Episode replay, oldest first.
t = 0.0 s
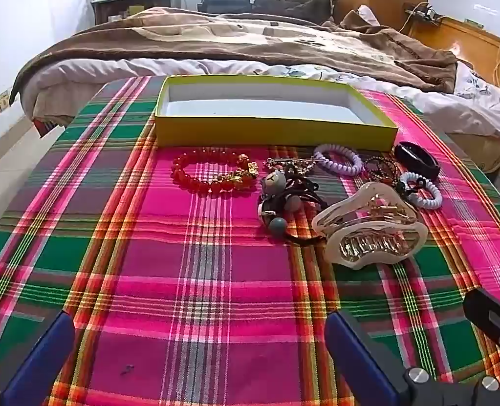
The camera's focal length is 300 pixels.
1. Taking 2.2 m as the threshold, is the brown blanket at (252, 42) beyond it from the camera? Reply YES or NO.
NO
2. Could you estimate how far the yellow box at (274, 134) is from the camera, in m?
roughly 0.309 m
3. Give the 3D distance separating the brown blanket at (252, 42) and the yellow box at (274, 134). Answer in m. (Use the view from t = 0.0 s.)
roughly 0.859 m
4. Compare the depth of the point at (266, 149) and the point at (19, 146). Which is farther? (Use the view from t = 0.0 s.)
the point at (19, 146)
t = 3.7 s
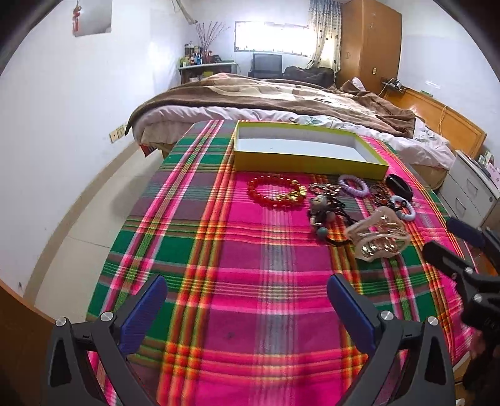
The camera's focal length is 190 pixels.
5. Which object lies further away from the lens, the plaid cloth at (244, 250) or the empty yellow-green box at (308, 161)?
the empty yellow-green box
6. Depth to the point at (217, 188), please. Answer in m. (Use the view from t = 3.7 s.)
roughly 0.259 m
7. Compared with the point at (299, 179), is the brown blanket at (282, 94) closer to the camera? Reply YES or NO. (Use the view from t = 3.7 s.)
NO
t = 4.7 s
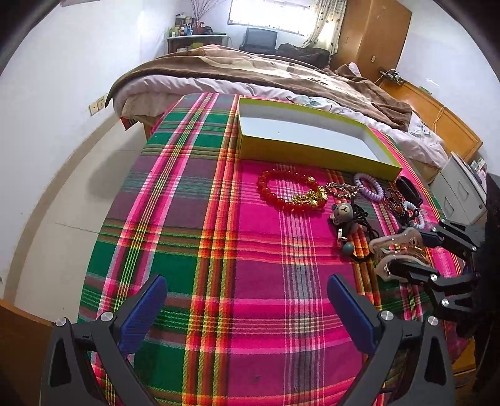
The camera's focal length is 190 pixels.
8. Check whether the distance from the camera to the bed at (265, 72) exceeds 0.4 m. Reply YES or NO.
YES
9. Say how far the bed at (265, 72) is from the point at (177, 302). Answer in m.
roughly 1.080 m
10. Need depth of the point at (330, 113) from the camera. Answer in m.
roughly 0.317 m
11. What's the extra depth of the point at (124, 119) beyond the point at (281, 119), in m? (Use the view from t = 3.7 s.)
roughly 0.544 m
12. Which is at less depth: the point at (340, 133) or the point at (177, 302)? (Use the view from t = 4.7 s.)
the point at (177, 302)
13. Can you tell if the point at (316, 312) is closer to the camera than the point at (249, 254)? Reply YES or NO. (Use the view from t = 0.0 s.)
YES
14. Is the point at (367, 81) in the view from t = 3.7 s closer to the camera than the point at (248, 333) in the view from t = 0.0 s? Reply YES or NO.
NO
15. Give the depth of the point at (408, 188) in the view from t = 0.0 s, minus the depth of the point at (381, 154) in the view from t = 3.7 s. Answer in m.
-0.112 m
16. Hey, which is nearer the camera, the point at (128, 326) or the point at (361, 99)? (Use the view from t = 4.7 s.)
the point at (128, 326)
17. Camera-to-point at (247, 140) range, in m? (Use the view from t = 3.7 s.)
roughly 0.370 m
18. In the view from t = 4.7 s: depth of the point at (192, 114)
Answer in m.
roughly 0.298 m
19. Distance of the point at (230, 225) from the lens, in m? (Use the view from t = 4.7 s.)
roughly 0.171 m
